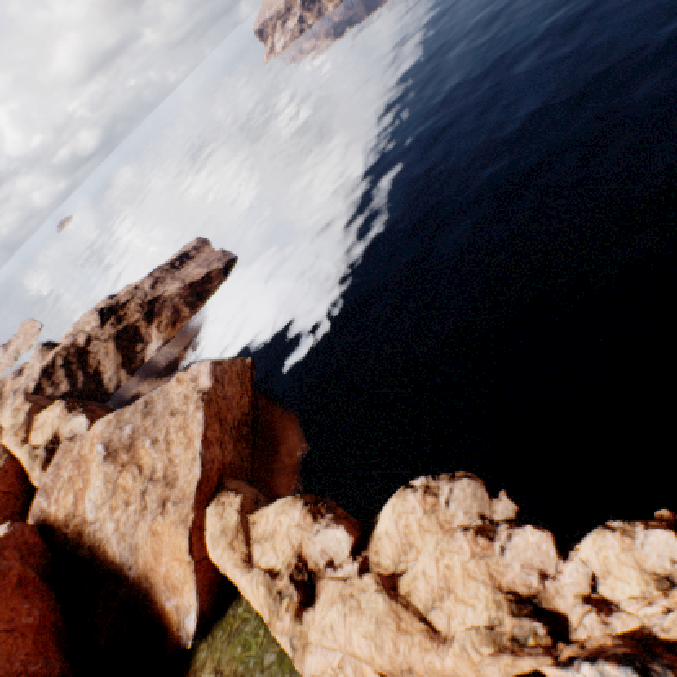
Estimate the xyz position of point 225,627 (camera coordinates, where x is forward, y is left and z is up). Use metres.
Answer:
(36.08, 7.71, -19.19)

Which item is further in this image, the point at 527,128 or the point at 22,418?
the point at 22,418

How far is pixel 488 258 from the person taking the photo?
4469 centimetres

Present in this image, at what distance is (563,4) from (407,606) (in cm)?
7171

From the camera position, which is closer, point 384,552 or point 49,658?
point 384,552

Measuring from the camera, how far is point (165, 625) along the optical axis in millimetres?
38509

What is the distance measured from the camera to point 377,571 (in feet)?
99.9

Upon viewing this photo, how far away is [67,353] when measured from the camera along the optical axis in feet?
251

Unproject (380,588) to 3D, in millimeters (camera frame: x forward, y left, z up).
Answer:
(29044, -2100, -13122)

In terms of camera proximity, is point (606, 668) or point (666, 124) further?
point (666, 124)

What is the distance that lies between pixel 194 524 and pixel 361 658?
53.7 ft

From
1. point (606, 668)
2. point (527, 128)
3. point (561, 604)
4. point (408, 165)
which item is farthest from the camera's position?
point (408, 165)

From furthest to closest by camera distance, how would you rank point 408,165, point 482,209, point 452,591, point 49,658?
point 408,165 → point 482,209 → point 49,658 → point 452,591

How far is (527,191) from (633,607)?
113 ft

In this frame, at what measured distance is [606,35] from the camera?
5470 centimetres

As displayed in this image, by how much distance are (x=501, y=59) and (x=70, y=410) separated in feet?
235

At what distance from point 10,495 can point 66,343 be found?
76.6 ft

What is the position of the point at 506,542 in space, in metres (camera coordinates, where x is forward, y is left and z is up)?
(27.12, -8.10, -9.88)

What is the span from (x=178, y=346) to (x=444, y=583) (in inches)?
2206

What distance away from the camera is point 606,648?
19.9 m

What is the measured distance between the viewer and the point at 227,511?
38.3 m

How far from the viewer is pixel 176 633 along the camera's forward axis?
3739cm

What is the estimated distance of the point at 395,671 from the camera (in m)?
26.2
